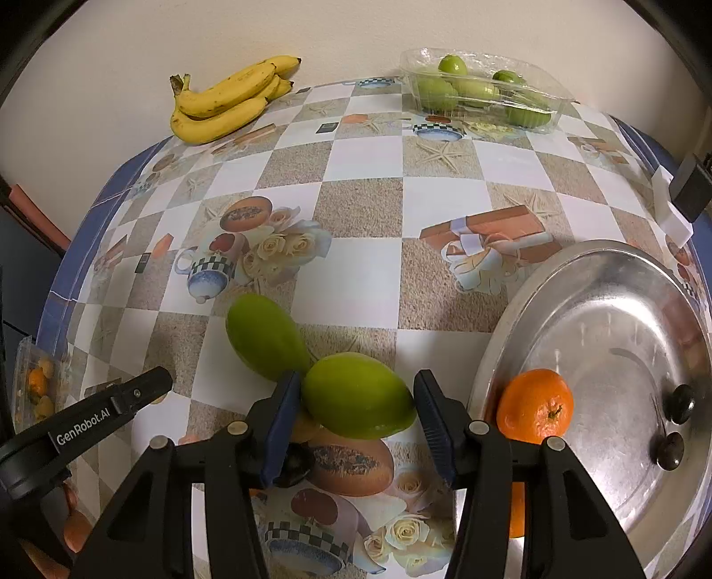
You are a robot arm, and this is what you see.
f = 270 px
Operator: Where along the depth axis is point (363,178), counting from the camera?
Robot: The camera is 20.2 centimetres from point (363,178).
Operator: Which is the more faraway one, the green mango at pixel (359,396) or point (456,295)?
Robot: My answer is point (456,295).
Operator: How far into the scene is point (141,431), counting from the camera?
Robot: I'd estimate 15.1 centimetres.
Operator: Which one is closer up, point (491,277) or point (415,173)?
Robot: The nearer one is point (491,277).
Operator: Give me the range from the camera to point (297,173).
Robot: 22.0 centimetres from the camera.
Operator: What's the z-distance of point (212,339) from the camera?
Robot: 17.1 centimetres from the camera.
